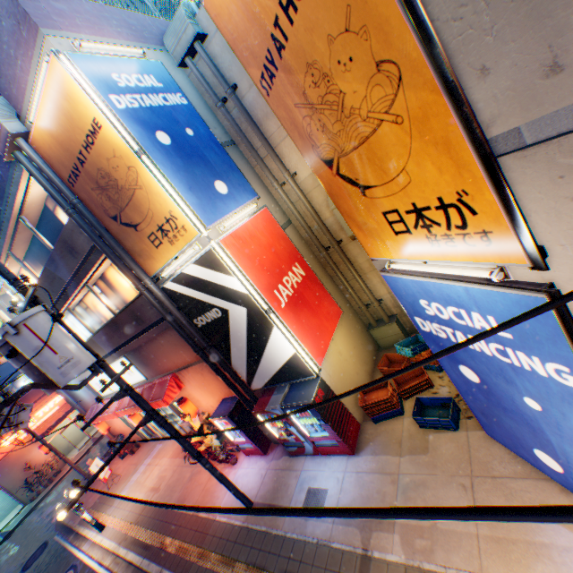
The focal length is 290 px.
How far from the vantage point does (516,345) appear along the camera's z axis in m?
3.23

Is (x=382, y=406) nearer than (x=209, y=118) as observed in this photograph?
Yes

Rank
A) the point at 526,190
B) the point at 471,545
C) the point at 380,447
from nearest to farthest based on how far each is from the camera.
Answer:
the point at 526,190, the point at 471,545, the point at 380,447

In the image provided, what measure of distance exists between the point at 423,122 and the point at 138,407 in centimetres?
1371

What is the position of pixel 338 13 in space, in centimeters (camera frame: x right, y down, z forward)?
(42, -218, 229)

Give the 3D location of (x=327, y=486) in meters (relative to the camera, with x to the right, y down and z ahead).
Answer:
(1.06, 5.20, 7.45)

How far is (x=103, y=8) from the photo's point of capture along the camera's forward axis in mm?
7039

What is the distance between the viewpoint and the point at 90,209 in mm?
7574

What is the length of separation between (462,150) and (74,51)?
7.88m

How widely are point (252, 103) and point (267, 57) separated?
5353 mm

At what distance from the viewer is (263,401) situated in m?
8.66

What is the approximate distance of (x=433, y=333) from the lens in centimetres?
481

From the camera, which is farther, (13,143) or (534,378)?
(13,143)

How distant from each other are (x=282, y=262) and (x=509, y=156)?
6467 mm

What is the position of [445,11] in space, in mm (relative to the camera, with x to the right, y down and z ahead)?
(1049, -1817, 1891)

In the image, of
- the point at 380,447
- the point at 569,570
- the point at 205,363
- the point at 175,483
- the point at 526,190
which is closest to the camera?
the point at 526,190

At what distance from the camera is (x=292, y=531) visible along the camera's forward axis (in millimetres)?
7055

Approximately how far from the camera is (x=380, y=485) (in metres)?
6.62

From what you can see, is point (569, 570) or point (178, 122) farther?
point (178, 122)

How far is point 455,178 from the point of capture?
2.43 m

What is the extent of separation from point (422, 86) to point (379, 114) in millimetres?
544

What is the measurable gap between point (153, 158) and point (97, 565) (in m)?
15.1

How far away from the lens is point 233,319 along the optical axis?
25.3 ft
